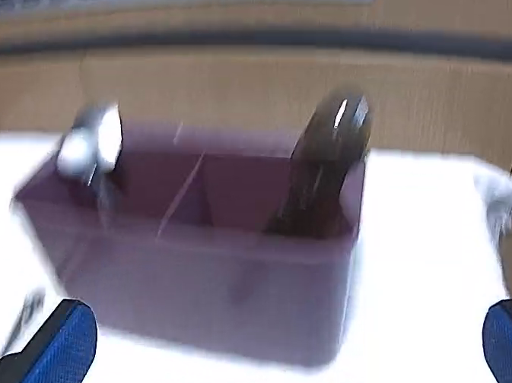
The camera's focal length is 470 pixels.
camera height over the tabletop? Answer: 0.243 metres
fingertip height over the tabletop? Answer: 0.140 metres
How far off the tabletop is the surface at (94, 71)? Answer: 0.076 metres
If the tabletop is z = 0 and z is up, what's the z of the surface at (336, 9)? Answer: 0.135 metres
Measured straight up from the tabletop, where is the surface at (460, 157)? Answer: 0.000 metres
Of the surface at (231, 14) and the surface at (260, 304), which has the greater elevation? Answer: the surface at (231, 14)
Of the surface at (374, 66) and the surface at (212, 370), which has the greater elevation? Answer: the surface at (374, 66)
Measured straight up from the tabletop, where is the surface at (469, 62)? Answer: 0.094 metres
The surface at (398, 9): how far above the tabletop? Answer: 0.138 metres
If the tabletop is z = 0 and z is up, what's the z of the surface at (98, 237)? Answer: 0.094 metres
